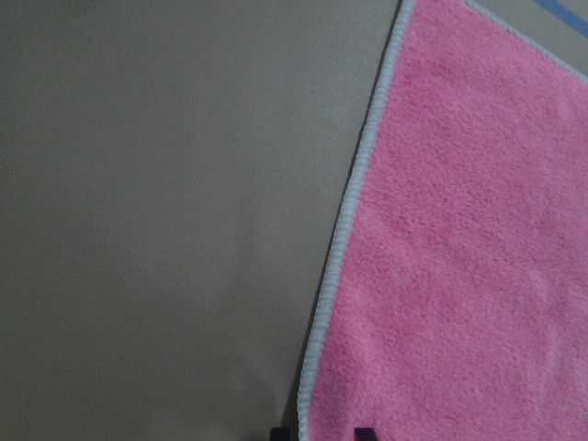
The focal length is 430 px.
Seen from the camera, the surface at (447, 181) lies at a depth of 198 millimetres.
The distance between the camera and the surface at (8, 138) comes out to 139 millimetres.
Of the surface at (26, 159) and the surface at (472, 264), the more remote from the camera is the surface at (472, 264).
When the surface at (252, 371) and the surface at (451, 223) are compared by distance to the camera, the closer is the surface at (252, 371).
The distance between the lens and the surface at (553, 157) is 224 millimetres.
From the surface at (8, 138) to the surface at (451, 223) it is 177 millimetres.
